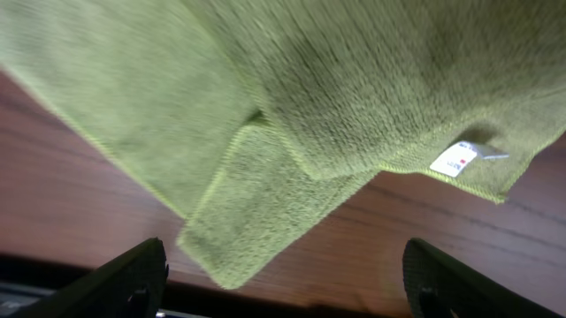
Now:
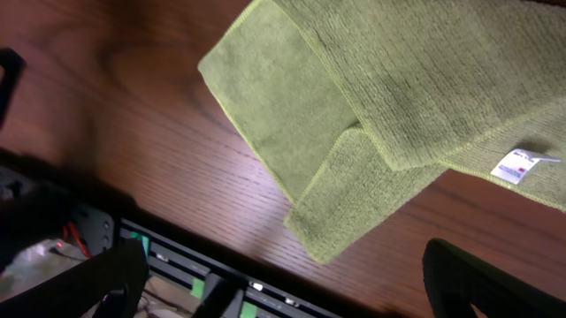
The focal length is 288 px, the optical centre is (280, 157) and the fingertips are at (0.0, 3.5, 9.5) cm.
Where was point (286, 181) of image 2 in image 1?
[169, 193]
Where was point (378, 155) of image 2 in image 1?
[295, 161]
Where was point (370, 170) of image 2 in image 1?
[284, 177]
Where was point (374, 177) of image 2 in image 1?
[291, 188]
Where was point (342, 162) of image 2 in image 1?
[245, 166]
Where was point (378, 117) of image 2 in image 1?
[292, 110]
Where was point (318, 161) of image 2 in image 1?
[212, 165]
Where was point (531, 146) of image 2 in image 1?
[476, 135]
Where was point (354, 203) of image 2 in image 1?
[266, 221]
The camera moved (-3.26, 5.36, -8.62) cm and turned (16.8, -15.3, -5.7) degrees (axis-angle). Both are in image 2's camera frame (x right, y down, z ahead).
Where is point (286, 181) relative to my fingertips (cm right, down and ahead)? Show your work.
Match in image 1: (169, 193)
Lens distortion: small
Without the rotation = (169, 193) rotated by (-16.8, 15.3, 5.7) degrees = (239, 271)
Disparity in y = 271 - 181 = 90 px
Pixels from centre = 271 - 157 = 114 px
Depth = (focal length · move down - pixels from centre · move ahead) / disparity = (288 · 5.36 - 114 · (-8.62)) / 90 = (1543.68 - (-982.68)) / 90 = 2526.36 / 90 = 28.1 cm
Right of the camera = (x - centre x) · depth / focal length = (286 - 280) · 28.1 / 288 = 0.6 cm
Down from the camera = (y - centre y) · depth / focal length = (181 - 157) · 28.1 / 288 = 2.3 cm
From the fingertips = (right, down, depth) - fingertips = (0.6, 2.3, 28.1) - (0.0, 3.5, 9.5) = (0.6, -1.2, 18.6) cm
Between the fingers? no
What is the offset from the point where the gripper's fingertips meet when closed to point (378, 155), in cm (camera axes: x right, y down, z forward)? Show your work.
Match in image 1: (295, 161)
Lens distortion: small
Without the rotation = (295, 161) rotated by (-16.8, 15.3, 5.7) degrees = (373, 257)
Disparity in y = 257 - 155 = 102 px
Pixels from centre = 257 - 157 = 100 px
Depth = (focal length · move down - pixels from centre · move ahead) / disparity = (288 · 5.36 - 100 · (-8.62)) / 102 = (1543.68 - (-862)) / 102 = 2405.68 / 102 = 23.6 cm
Right of the camera = (x - centre x) · depth / focal length = (378 - 280) · 23.6 / 288 = 8.0 cm
Down from the camera = (y - centre y) · depth / focal length = (155 - 157) · 23.6 / 288 = -0.2 cm
From the fingertips = (right, down, depth) - fingertips = (8.0, -0.2, 23.6) - (0.0, 3.5, 9.5) = (8.0, -3.7, 14.1) cm
Between the fingers? no
